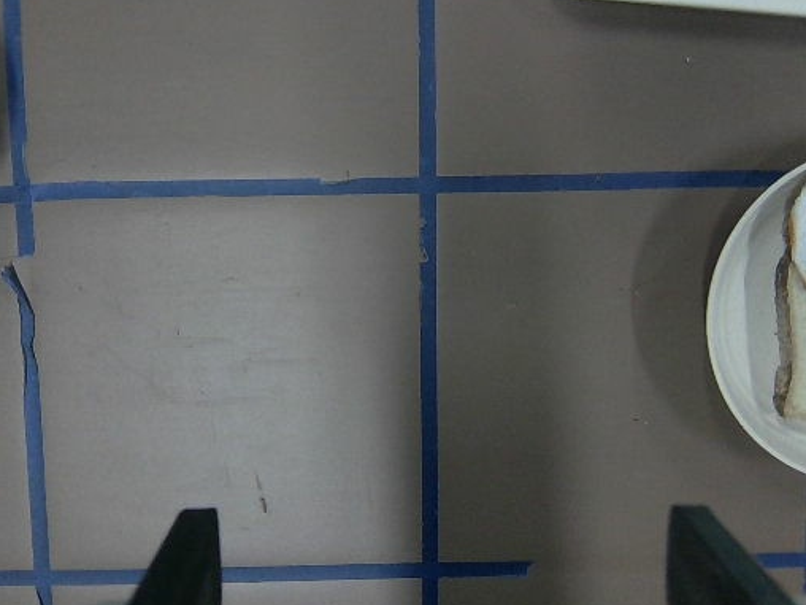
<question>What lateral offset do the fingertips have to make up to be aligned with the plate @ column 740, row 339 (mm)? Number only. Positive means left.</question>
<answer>-204</answer>
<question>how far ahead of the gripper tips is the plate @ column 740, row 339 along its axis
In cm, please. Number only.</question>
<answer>28.1</answer>
